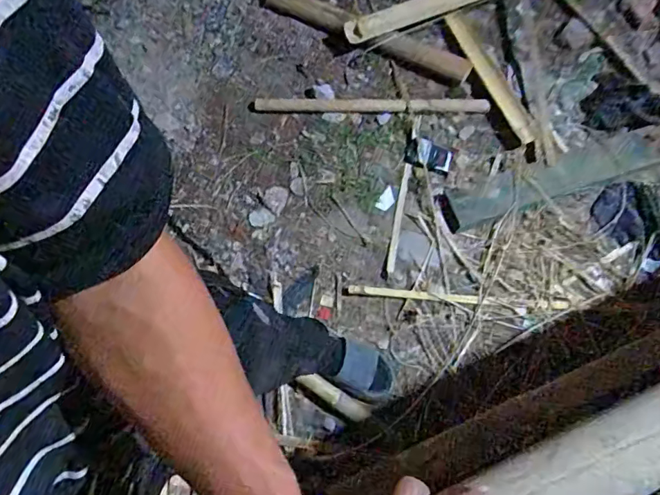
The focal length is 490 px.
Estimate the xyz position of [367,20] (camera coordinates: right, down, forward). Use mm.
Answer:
(109, -656, 1407)

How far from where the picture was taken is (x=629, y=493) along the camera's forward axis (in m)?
0.36

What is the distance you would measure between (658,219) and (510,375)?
0.62 meters

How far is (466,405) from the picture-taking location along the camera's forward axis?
1.18 m

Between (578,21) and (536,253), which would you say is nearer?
(536,253)

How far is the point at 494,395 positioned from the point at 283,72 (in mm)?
1076

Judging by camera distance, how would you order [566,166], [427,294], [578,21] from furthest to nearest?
[578,21] → [566,166] → [427,294]

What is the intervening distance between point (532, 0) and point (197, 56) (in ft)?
3.57

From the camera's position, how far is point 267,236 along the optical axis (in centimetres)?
132.4

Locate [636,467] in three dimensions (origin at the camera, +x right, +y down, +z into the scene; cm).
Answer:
(23.4, 16.7, 37.1)

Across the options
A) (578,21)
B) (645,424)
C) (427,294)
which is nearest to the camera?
(645,424)

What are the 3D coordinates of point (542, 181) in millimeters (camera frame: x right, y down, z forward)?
(594, -184, 1361)

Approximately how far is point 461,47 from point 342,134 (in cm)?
47.0

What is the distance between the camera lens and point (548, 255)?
1.31 m

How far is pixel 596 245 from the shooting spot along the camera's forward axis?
4.355ft

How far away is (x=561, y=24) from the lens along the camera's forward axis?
1.60 metres

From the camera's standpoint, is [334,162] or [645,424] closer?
[645,424]

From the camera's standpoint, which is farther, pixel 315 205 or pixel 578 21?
pixel 578 21

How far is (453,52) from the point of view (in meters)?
1.46

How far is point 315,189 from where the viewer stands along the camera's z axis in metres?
1.36

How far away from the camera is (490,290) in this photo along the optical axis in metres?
1.27

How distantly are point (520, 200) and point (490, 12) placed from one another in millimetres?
636

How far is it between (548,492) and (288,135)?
1.17m
